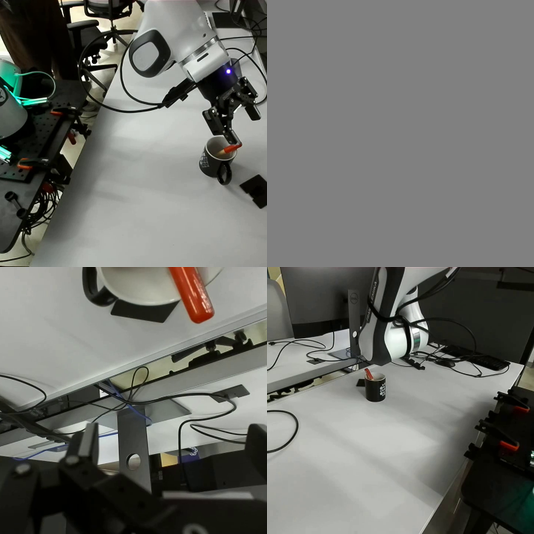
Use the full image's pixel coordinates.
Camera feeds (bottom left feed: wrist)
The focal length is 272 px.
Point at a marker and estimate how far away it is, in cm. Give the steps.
Location: (191, 295)
Edges: (180, 296), (204, 286)
Size in the image = √((204 − 180)² + (296 − 286)²) = 26 px
Real size ≈ 1.8 cm
Distance = focal length × real size / size in the image = 272 × 1.8 / 26 = 18.8 cm
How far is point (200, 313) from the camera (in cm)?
19.8
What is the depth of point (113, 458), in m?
1.234
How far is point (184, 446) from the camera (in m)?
1.094
